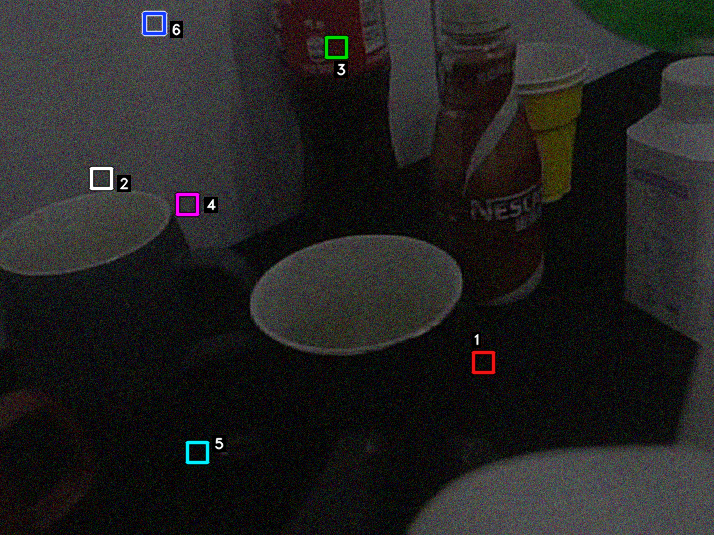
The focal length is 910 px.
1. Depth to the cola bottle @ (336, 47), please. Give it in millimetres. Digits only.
455
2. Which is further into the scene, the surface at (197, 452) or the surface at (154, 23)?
surface at (154, 23)
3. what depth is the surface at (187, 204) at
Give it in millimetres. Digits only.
512
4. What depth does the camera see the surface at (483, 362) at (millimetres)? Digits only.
410
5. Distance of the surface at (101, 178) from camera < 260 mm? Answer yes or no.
No
